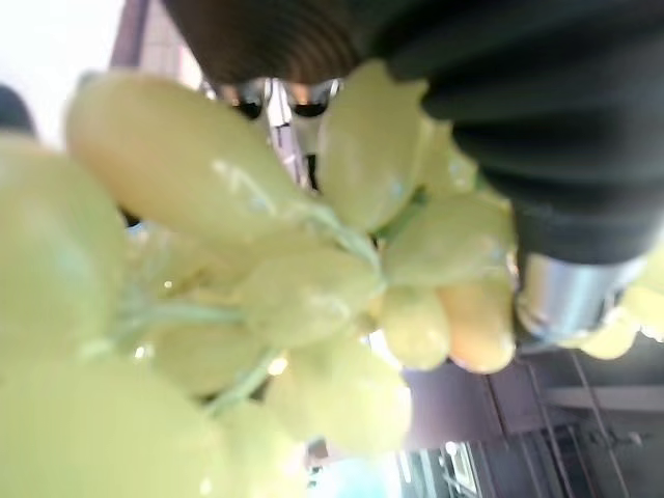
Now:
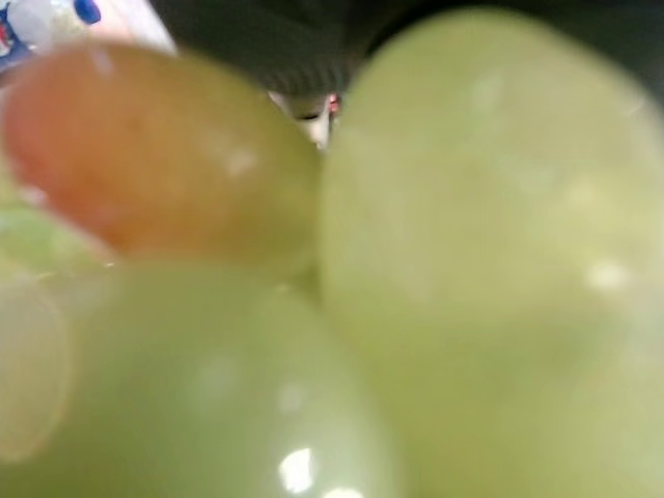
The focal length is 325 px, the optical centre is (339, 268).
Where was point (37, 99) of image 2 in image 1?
out of view
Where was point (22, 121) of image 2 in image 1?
out of view
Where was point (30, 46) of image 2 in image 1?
out of view
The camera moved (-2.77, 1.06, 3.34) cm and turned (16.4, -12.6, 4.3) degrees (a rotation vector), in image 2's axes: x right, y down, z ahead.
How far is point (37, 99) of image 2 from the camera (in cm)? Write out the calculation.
Match in image 1: out of view, so can't triangulate
Depth: about 7.2 cm
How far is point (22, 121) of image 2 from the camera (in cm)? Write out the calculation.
Match in image 1: out of view, so can't triangulate
Depth: about 7.2 cm
